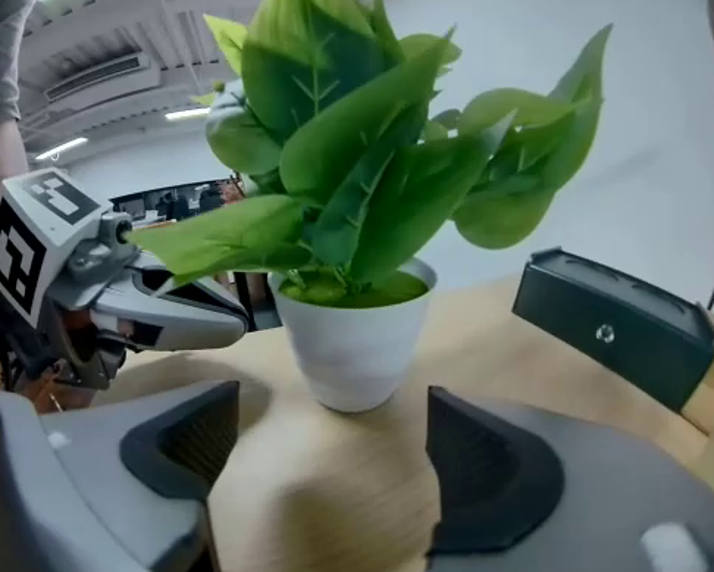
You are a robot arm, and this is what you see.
The surface at (538,299) is at a depth of 240 millimeters.
Out of the surface at (368,355) and the surface at (203,428), the one further from the camera is the surface at (368,355).
The surface at (362,369) is at a depth of 123 millimeters.
The segment joining the surface at (130,266) and the surface at (538,299) has a length of 413 millimeters.
The surface at (381,337) is at a depth of 112 millimeters.
